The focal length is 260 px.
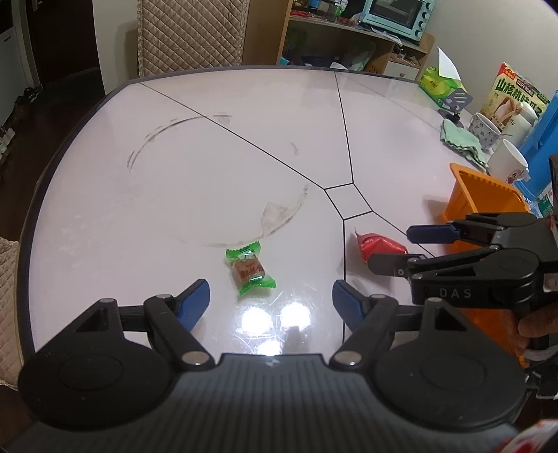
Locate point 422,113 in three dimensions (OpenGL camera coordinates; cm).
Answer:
(35.8, 25.5, -50.9)

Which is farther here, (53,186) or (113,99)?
(113,99)

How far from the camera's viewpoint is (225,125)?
13.41 inches

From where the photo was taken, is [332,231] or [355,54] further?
[355,54]

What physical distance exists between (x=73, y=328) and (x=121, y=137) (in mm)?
314

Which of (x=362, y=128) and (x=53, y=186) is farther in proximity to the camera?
(x=362, y=128)

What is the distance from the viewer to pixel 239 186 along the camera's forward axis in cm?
27.8

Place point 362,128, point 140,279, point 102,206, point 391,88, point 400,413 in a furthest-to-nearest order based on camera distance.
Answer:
point 391,88
point 362,128
point 102,206
point 140,279
point 400,413

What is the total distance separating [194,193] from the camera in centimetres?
26.4

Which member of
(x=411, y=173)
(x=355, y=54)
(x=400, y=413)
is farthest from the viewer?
(x=355, y=54)

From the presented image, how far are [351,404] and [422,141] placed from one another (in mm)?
502

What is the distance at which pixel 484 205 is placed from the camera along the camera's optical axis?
1.011 feet

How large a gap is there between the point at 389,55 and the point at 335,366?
139.0 centimetres

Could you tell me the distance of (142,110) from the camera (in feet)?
1.12

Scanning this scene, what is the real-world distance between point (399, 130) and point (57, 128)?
81.06 inches

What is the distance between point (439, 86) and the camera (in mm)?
567

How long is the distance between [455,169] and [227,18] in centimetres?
99.1

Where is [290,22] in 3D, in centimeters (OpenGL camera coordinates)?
(9.5, 103.2, -106.2)

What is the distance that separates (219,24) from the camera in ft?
2.63

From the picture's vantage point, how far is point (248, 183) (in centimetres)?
28.3

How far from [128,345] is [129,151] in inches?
11.59

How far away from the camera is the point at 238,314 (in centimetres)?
20.1

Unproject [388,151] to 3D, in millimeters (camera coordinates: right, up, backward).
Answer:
(184, 110, -374)
